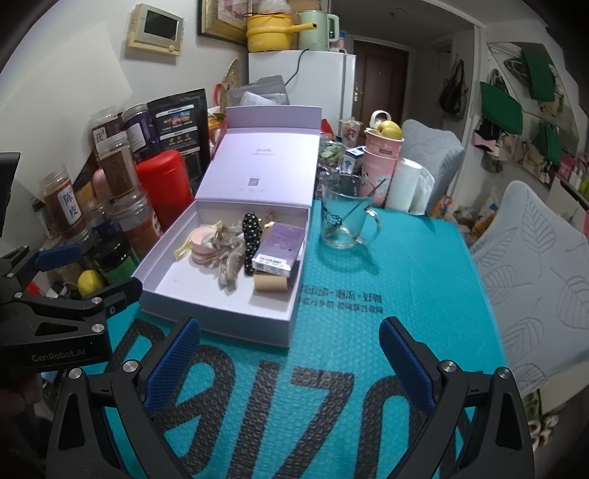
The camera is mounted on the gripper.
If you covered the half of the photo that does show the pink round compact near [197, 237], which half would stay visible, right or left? right
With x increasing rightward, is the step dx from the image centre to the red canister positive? no
